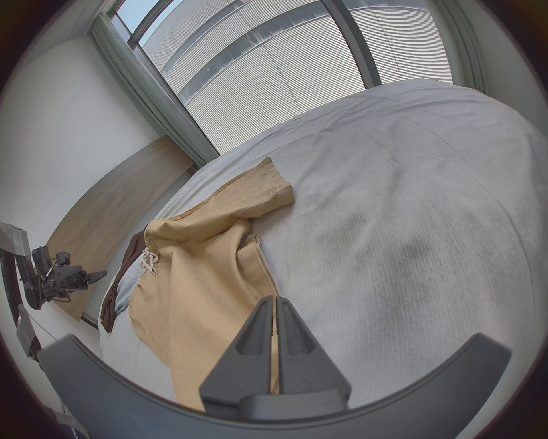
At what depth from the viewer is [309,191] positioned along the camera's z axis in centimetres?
19.7

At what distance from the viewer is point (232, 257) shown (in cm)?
13.4

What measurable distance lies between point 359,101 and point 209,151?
3.885 ft

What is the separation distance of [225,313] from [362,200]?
0.552 ft

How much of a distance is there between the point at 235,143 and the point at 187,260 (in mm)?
1259

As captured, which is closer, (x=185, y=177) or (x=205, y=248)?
(x=205, y=248)

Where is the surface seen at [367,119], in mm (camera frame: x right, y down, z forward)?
(226, -240, 277)

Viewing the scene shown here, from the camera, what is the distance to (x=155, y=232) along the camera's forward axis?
0.293 meters

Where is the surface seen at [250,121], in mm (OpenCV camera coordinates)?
(-183, -787, 1046)

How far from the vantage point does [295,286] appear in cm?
12.0

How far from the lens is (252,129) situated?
1088 mm

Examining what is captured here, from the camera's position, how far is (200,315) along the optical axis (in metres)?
0.107

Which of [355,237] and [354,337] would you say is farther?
[355,237]

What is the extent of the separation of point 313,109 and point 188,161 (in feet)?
3.771

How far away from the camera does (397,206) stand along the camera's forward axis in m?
0.111

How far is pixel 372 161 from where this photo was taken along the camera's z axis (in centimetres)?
17.2

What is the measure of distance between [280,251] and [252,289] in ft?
0.176

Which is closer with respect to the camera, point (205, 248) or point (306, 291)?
point (306, 291)

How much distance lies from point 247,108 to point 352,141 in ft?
3.558

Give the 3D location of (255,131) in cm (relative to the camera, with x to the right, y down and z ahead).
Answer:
(-14.5, -72.4, 109.6)

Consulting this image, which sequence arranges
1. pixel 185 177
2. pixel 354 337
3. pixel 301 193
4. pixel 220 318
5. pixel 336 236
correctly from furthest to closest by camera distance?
pixel 185 177 → pixel 301 193 → pixel 336 236 → pixel 220 318 → pixel 354 337

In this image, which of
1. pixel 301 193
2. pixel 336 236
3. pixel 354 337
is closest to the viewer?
pixel 354 337

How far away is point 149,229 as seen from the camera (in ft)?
1.027
